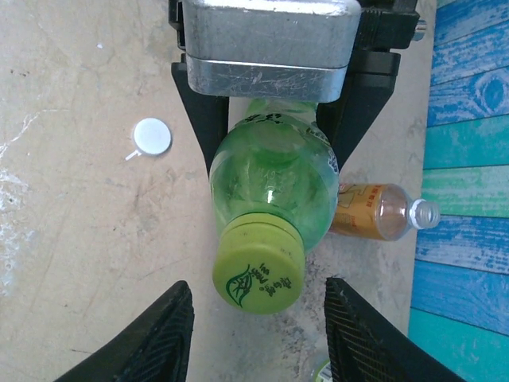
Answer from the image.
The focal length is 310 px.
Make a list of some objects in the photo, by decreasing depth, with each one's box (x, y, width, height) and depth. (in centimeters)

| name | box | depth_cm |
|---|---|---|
| clear bottle orange label | [329, 184, 58, 56] | 35.2 |
| white round cap | [132, 118, 40, 38] | 33.2 |

